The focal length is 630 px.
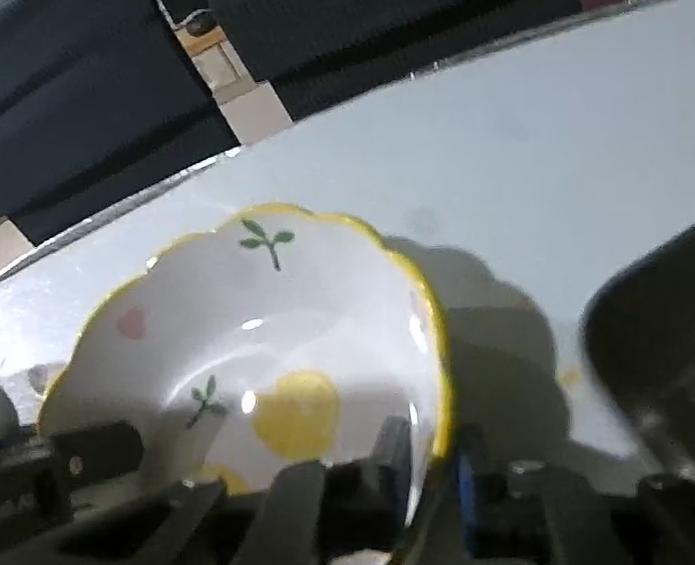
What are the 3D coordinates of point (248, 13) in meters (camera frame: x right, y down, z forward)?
(-0.113, -0.287, 0.626)

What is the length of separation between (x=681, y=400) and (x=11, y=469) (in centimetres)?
18.0

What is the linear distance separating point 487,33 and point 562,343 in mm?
572

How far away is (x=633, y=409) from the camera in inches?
6.41

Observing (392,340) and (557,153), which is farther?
(557,153)

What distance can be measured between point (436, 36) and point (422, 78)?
0.40 meters

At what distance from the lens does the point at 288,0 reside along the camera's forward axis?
24.38 inches

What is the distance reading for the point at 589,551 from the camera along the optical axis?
0.217 feet

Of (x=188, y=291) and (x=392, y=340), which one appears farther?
(x=188, y=291)

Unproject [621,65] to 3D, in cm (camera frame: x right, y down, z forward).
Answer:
(12.6, -10.4, 26.2)

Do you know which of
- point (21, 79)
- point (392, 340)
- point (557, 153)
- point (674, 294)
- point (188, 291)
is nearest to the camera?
point (674, 294)

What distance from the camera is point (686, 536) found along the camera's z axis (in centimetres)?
6.4

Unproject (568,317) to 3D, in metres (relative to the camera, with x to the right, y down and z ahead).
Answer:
(0.074, 0.012, 0.202)

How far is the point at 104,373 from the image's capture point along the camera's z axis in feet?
0.66

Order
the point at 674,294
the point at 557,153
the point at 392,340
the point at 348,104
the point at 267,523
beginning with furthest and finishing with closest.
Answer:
the point at 348,104
the point at 557,153
the point at 392,340
the point at 674,294
the point at 267,523

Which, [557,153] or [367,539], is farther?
[557,153]

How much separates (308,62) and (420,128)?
0.43 meters

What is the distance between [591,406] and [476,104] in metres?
0.16

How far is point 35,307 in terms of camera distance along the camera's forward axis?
353mm

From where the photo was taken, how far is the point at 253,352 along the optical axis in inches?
8.13

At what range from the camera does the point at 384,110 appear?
311mm

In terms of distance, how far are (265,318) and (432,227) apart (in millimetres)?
83

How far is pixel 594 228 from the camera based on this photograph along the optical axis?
0.22 metres
